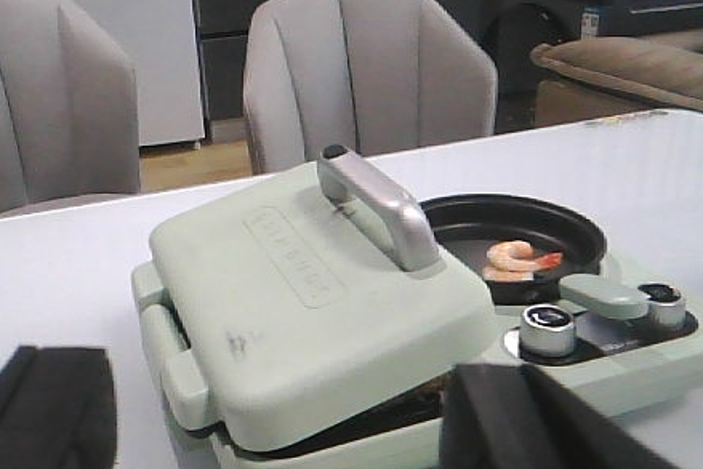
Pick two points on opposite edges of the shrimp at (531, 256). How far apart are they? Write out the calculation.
True size ≈ 5.6 cm
Edges: (487, 256), (561, 256)
Size in pixels = 561 - 487 = 74 px
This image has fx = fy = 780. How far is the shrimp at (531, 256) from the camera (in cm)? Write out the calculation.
Depth = focal length × true size / size in pixels = 780 × 5.6 / 74 = 59.0 cm
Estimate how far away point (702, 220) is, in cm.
80.1
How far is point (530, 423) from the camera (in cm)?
9.7
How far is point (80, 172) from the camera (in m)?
1.782
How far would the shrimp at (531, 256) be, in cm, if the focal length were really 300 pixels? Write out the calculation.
Depth = focal length × true size / size in pixels = 300 × 5.6 / 74 = 22.7 cm
